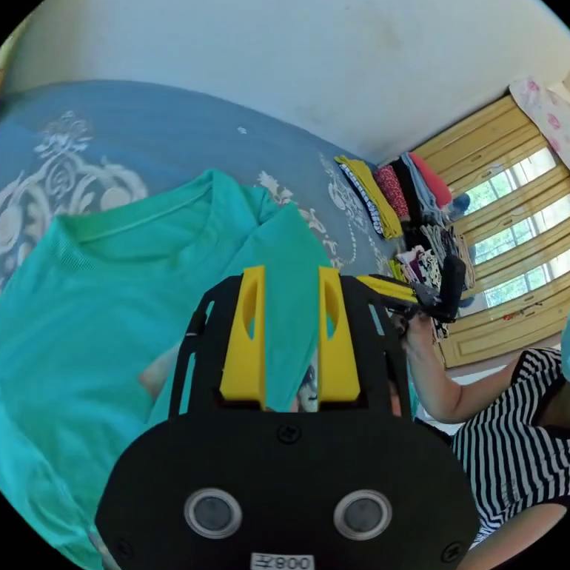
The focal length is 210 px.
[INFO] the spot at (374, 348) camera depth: 7.5 centimeters
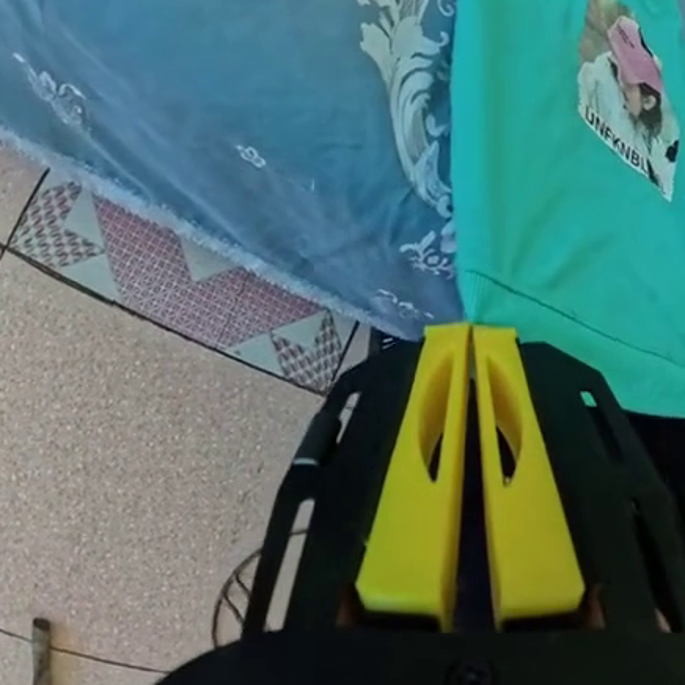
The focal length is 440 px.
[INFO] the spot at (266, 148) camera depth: 29.1 centimeters
